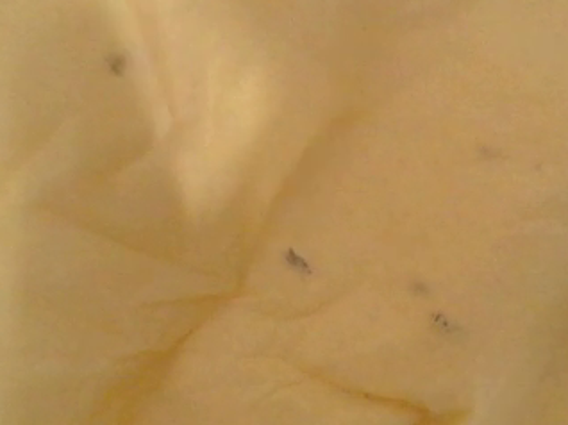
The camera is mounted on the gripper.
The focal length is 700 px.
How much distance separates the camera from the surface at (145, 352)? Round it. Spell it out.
four inches
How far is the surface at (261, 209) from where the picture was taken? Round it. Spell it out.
four inches
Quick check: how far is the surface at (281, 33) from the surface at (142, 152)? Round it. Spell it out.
one inch
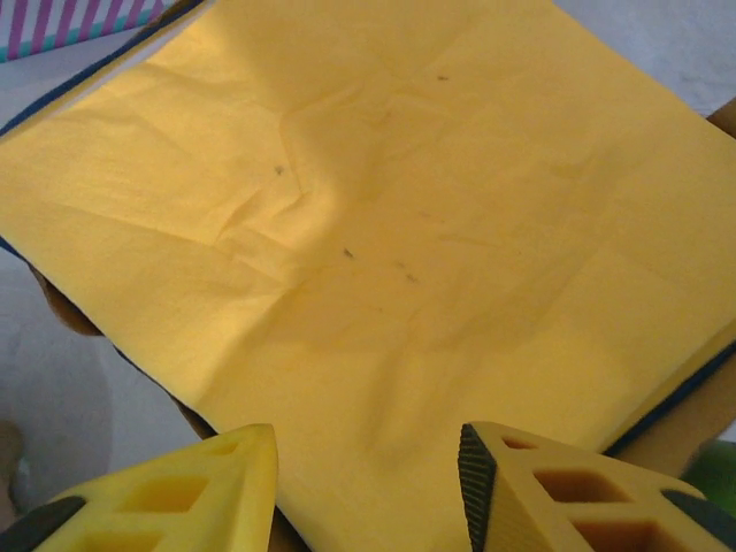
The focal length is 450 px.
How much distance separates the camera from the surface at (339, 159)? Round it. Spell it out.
six inches
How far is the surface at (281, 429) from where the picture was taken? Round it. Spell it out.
six inches
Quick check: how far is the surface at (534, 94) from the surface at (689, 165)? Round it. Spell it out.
two inches
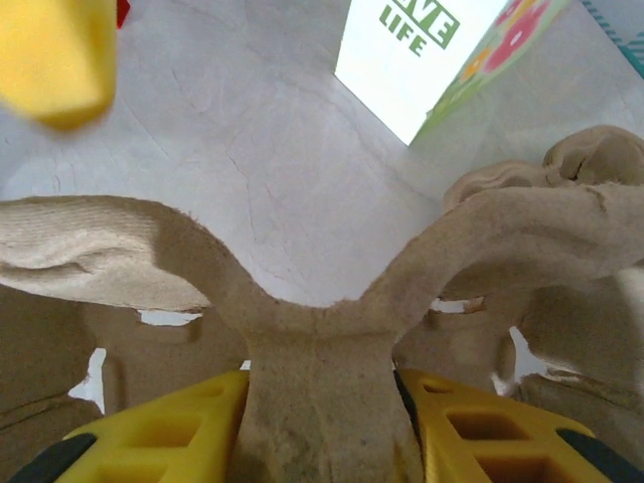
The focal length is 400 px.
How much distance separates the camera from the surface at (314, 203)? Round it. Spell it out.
fourteen inches
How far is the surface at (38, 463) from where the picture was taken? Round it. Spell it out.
two inches
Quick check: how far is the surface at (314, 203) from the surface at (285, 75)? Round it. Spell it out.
six inches
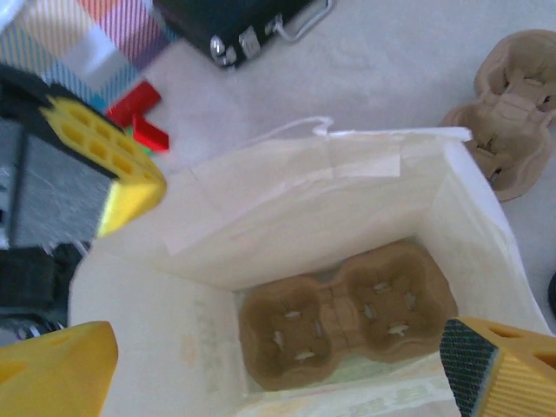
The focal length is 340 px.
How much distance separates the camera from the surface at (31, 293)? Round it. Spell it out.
fourteen inches
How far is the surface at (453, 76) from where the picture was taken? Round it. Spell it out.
eighteen inches
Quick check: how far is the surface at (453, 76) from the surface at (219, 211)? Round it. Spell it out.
sixteen inches
